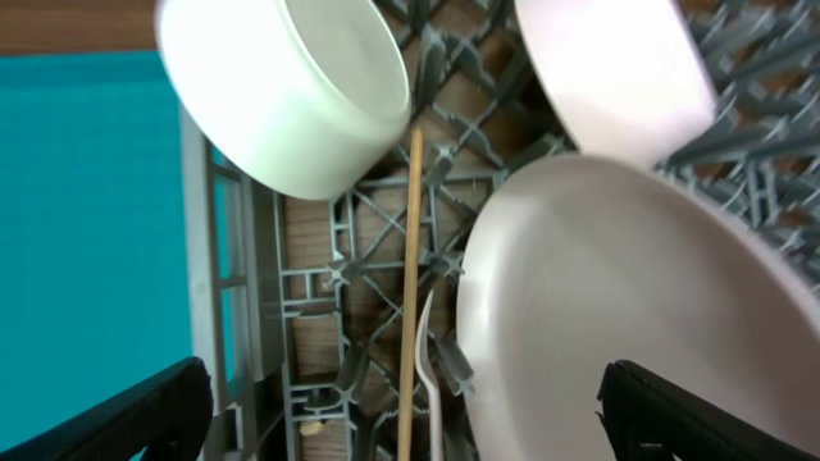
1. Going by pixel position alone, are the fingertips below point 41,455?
No.
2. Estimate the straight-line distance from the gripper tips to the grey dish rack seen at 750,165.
29.3 centimetres.
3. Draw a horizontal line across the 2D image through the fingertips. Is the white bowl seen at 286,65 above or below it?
Above.
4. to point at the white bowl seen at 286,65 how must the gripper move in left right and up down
Left: 4.3 centimetres and up: 6.3 centimetres.
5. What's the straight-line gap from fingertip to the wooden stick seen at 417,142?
17.5 centimetres.
